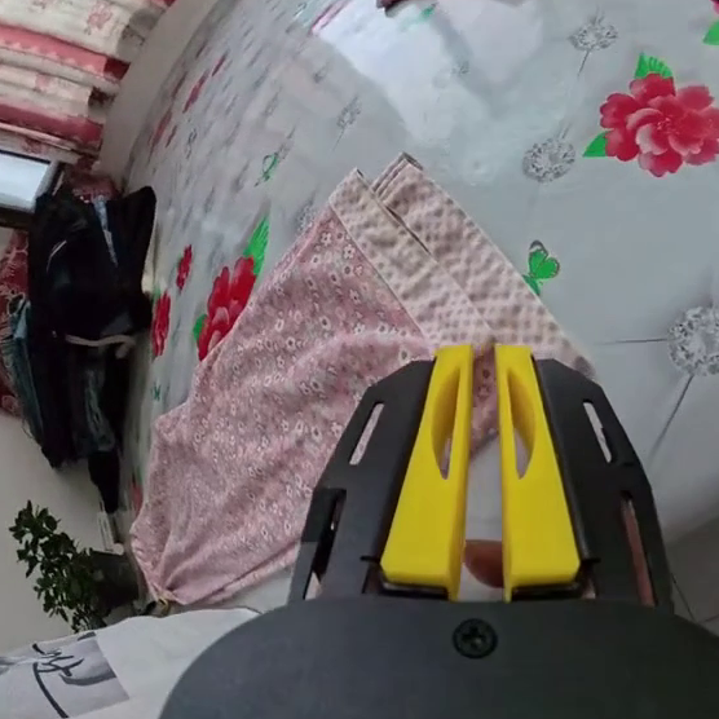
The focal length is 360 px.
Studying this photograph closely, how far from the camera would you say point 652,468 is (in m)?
0.141

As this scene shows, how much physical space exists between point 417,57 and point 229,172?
38.9 cm

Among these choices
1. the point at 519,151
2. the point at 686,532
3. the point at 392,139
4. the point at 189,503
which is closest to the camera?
the point at 686,532

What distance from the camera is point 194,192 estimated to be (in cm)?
70.6

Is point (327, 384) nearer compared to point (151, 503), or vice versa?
point (327, 384)

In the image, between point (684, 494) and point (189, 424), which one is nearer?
point (684, 494)

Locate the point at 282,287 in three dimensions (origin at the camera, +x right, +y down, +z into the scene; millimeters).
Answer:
(-77, -68, 353)

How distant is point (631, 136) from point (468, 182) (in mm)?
118

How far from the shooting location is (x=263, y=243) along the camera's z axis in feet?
1.426

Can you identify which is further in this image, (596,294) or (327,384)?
(327,384)

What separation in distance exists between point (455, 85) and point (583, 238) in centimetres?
18.9

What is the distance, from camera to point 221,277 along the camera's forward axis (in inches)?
20.49

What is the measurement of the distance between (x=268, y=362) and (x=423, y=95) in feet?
0.974

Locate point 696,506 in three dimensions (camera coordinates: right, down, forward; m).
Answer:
(0.167, 0.079, 0.121)

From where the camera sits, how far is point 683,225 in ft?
0.438

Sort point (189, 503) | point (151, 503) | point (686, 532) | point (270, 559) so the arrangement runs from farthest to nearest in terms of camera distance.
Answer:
1. point (151, 503)
2. point (189, 503)
3. point (270, 559)
4. point (686, 532)

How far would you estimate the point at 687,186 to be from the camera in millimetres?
131

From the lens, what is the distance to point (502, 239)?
0.706 ft

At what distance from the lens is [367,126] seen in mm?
322

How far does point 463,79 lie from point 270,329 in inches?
11.61

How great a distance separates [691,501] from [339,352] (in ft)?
0.863

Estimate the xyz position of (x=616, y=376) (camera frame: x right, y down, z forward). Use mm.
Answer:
(134, 10, 158)

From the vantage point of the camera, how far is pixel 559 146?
0.189 meters
